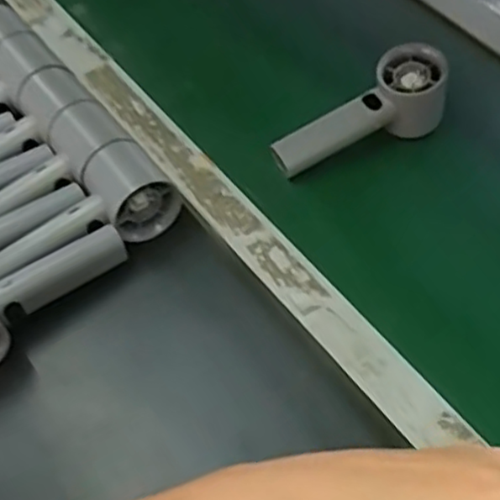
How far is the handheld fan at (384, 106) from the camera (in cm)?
57.5
